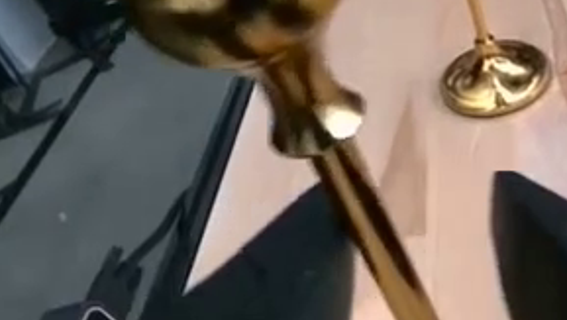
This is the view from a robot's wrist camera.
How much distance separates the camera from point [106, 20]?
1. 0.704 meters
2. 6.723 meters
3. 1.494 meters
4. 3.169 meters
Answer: 1
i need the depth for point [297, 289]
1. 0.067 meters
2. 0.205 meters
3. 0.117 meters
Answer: 1
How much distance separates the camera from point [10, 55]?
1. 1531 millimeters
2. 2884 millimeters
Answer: 2
